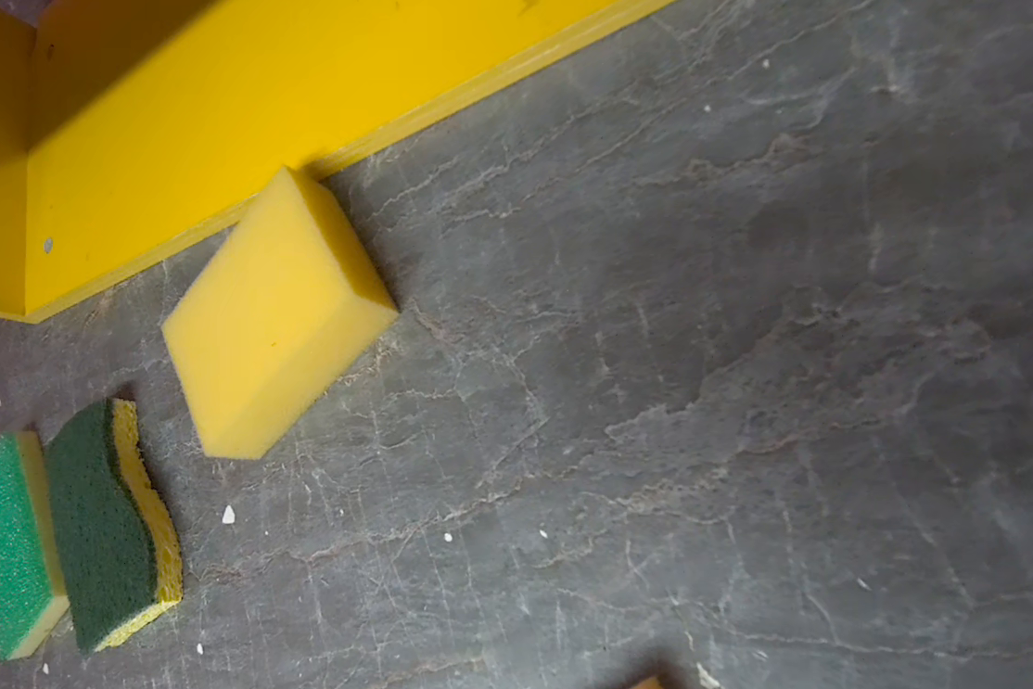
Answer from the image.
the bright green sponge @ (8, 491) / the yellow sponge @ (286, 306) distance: 0.263m.
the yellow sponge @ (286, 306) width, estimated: 0.100m.
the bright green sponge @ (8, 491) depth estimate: 0.385m.
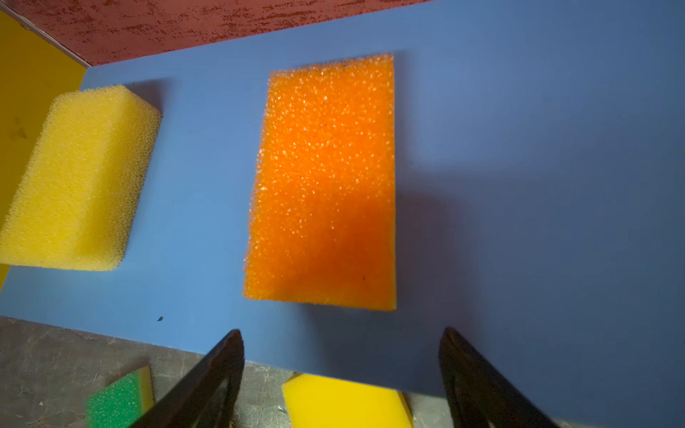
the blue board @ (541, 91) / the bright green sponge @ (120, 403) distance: 0.449m.
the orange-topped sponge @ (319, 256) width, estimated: 0.070m.
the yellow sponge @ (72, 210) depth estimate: 0.141m.
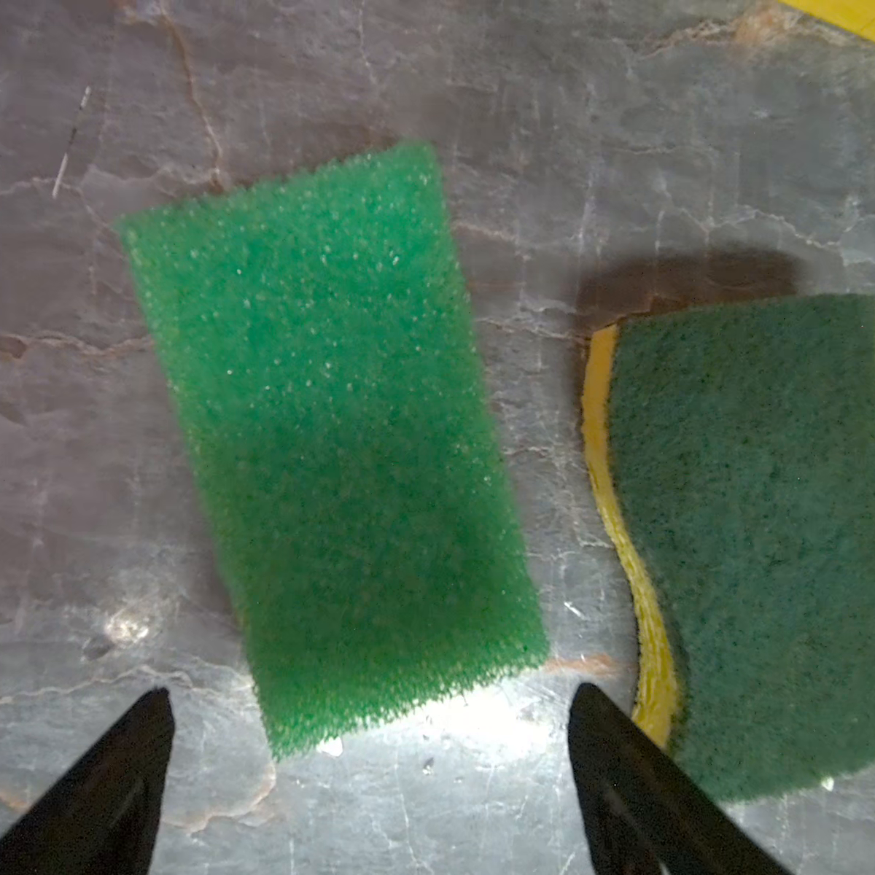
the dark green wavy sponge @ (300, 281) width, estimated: 0.065m.
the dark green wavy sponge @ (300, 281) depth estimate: 0.104m.
